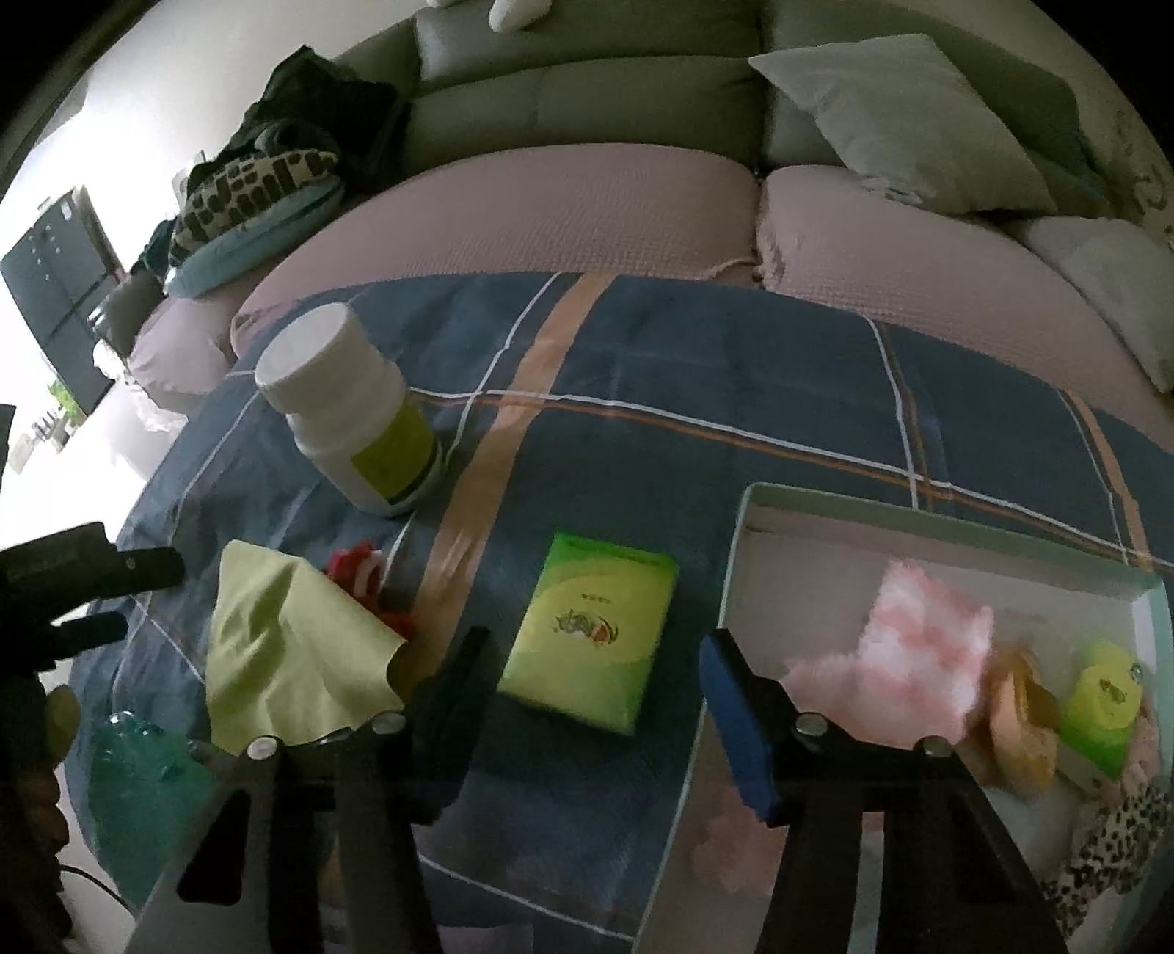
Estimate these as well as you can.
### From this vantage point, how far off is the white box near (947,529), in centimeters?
14.9 cm

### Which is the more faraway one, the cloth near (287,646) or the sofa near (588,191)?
the sofa

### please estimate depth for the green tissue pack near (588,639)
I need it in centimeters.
14.6 cm

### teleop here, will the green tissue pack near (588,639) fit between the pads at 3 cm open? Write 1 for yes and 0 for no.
0

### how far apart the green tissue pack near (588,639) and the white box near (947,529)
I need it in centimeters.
15.6 cm

